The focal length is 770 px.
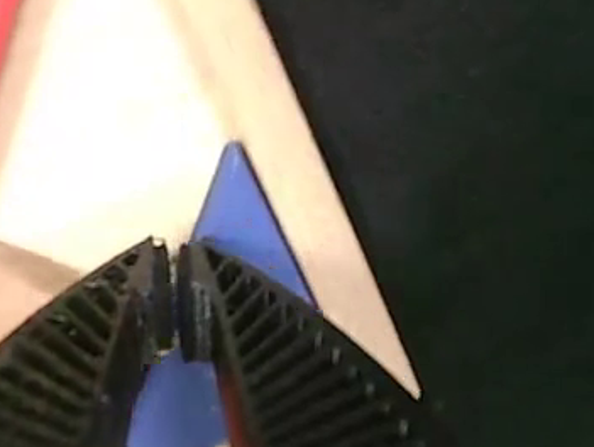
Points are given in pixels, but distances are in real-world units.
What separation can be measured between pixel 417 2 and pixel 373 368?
62 mm

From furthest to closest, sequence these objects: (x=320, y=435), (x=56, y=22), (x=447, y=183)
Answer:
(x=447, y=183) > (x=56, y=22) > (x=320, y=435)

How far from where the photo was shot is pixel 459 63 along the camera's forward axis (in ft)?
0.436

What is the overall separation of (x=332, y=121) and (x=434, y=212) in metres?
0.025

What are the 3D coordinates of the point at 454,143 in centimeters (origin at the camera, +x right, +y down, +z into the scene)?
(2.8, -1.4, 13.7)

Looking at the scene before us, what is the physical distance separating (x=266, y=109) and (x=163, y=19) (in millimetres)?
22

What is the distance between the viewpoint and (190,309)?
0.397 feet

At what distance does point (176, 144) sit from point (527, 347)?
0.079 metres

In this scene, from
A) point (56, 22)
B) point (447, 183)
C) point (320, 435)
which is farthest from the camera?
point (447, 183)

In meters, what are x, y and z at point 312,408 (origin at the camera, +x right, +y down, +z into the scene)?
(0.002, 0.022, 0.095)

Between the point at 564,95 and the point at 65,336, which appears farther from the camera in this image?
the point at 564,95

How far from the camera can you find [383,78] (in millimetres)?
132

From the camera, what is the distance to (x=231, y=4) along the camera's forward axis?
118 mm

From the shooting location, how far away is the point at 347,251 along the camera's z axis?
137 millimetres

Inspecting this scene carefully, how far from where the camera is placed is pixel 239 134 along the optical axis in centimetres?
12.8

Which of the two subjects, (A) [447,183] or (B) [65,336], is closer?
(B) [65,336]

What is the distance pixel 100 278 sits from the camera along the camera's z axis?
11.5 centimetres

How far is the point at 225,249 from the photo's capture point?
13.4 cm

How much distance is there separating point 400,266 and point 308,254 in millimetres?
19

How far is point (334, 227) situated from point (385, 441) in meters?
0.050

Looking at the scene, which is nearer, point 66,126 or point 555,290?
point 66,126

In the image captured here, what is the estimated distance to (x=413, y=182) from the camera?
0.139 m

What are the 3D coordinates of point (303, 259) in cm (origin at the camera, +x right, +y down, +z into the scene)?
(0.1, 0.6, 13.7)
